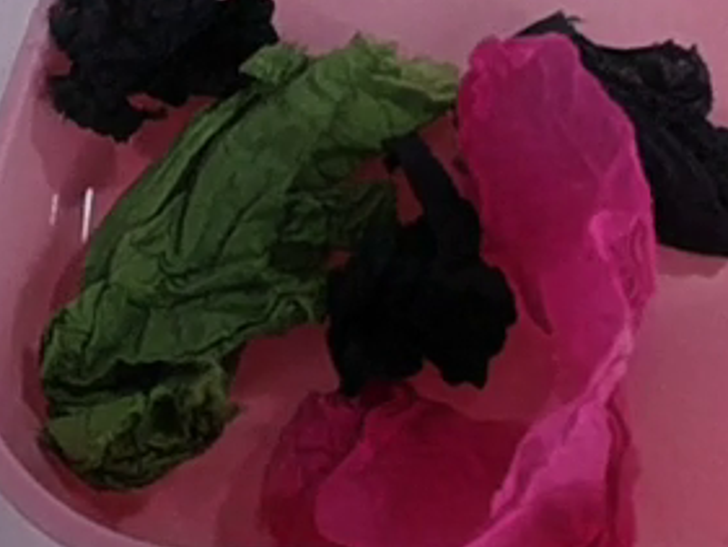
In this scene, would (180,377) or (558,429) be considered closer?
(558,429)

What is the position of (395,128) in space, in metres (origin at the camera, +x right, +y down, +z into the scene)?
(0.005, -0.023, 0.145)

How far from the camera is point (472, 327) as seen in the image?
0.436 feet

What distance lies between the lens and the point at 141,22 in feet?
0.48

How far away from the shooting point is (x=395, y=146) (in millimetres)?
144

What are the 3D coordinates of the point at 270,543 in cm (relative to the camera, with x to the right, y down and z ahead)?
(-1.4, 3.8, 12.7)

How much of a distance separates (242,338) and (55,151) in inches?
1.65

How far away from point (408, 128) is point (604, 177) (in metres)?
0.04

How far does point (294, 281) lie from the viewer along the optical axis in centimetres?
14.0

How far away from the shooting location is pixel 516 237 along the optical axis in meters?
0.13

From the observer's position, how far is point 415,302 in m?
0.14

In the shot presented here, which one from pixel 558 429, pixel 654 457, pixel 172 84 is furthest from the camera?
pixel 172 84

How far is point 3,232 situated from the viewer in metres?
0.12

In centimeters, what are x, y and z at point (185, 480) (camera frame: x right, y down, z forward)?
(-2.7, 3.0, 13.1)

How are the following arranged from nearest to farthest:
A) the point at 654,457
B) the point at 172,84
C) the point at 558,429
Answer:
the point at 558,429, the point at 654,457, the point at 172,84

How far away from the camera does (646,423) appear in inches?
5.24

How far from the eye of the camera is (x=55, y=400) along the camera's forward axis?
0.13 meters

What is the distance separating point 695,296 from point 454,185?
0.04 metres

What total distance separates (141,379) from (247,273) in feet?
0.07

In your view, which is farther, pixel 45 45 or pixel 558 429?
pixel 45 45

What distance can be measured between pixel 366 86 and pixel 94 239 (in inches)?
1.97
